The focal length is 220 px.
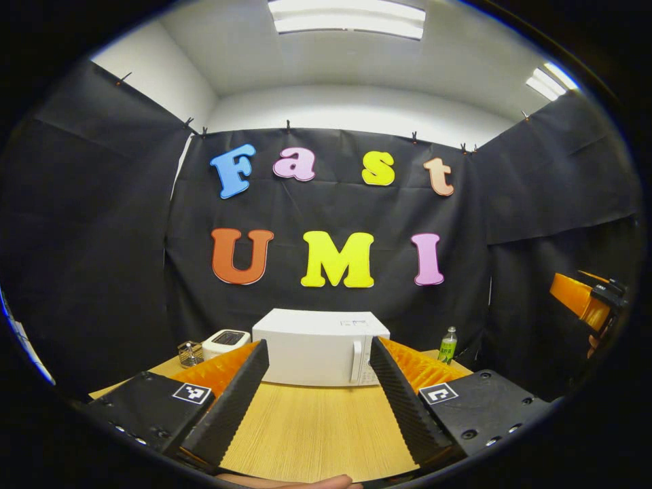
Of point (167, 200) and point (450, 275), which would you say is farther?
point (450, 275)

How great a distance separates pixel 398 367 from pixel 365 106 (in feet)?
5.697

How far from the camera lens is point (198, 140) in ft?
3.227

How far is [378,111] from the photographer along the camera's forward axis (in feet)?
4.208

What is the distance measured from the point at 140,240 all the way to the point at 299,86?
1.844 metres

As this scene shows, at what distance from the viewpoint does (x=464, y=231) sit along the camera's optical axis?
3.393ft

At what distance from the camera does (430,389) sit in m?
0.064

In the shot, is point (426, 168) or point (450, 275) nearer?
point (450, 275)

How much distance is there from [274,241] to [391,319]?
695 mm

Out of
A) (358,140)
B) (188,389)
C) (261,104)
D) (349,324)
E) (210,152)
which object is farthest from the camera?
(261,104)

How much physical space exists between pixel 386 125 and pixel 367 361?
1.519 metres

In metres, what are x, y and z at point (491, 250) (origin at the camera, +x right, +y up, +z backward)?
(0.943, -0.038, -0.975)

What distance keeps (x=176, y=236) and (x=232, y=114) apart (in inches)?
48.66

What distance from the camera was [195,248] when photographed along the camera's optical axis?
2.986 feet

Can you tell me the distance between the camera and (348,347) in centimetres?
54.3

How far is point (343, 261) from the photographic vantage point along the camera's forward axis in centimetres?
100.3

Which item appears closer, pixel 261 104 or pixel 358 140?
pixel 358 140

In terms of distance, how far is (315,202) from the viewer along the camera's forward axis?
105.5 centimetres

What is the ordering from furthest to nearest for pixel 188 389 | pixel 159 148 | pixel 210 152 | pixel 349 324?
pixel 210 152
pixel 159 148
pixel 349 324
pixel 188 389

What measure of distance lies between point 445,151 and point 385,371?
1.523 meters

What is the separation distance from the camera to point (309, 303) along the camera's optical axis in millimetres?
952

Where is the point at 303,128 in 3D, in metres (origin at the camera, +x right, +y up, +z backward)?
(-0.135, 0.806, -1.143)

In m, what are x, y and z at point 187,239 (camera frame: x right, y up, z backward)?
(-0.673, 0.031, -0.905)
